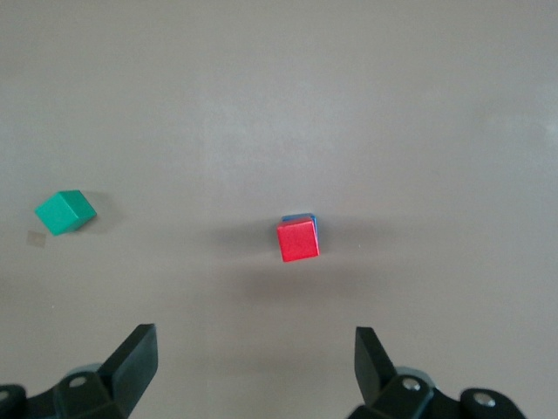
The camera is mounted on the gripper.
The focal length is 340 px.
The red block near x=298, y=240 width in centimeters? Approximately 4.9 cm.
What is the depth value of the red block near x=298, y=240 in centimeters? Maybe 44.4 cm.
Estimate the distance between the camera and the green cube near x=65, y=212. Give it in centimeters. Roughly 49.0 cm.
